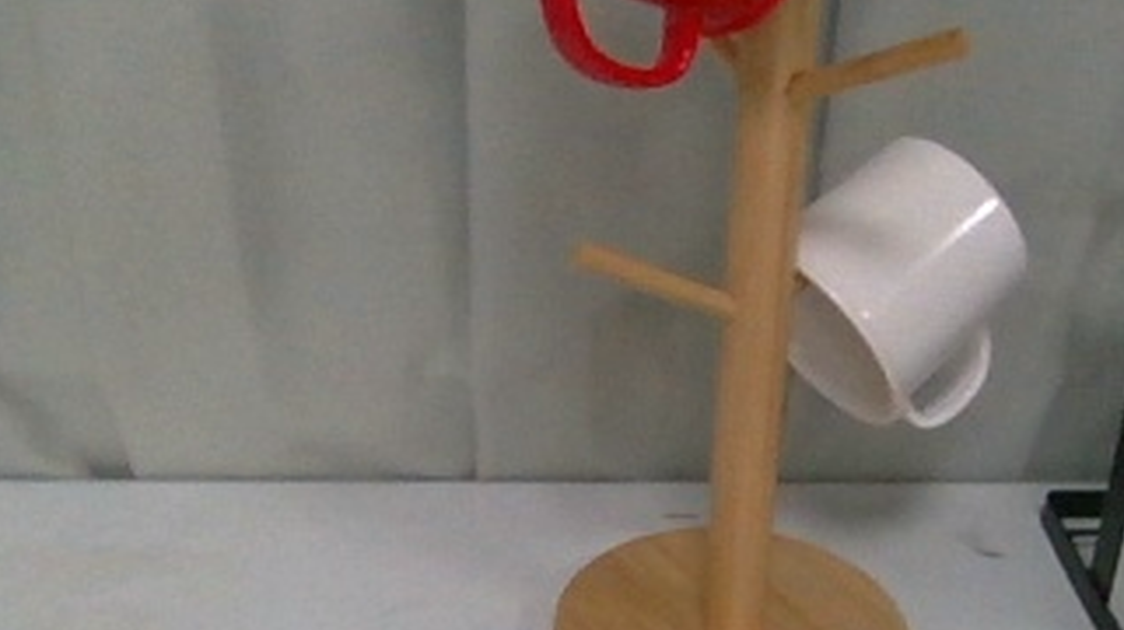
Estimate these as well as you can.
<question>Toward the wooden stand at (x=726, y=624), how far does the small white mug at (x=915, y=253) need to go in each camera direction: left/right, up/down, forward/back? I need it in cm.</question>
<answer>5 cm to the left / 12 cm down / 6 cm forward</answer>
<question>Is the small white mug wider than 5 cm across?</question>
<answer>Yes</answer>
